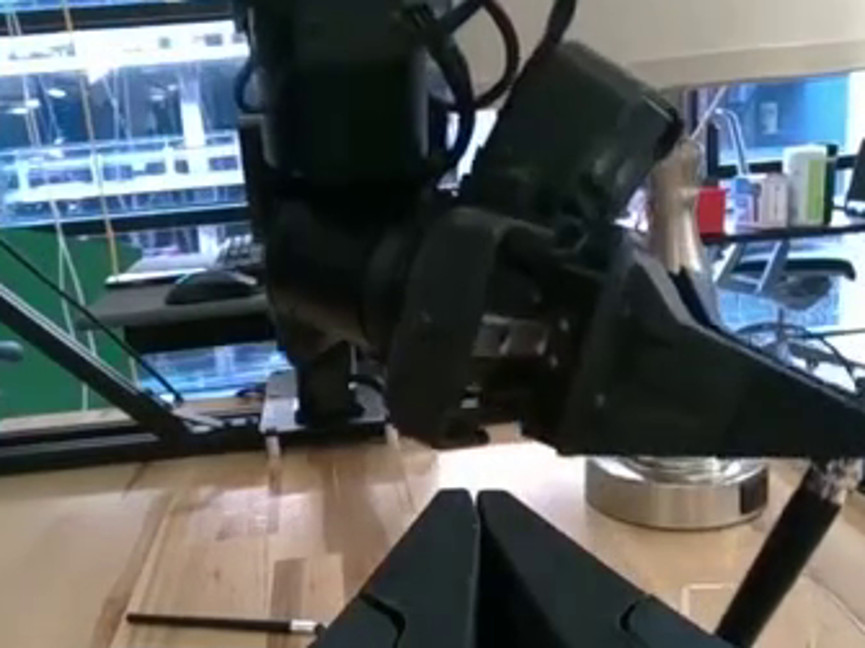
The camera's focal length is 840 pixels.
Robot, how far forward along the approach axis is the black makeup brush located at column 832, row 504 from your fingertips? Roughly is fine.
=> That'd be 4 inches.
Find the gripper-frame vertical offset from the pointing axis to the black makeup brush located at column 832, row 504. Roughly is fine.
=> Move 2 inches down.
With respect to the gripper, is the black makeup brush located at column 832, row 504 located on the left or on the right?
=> Right for the black makeup brush located at column 832, row 504.
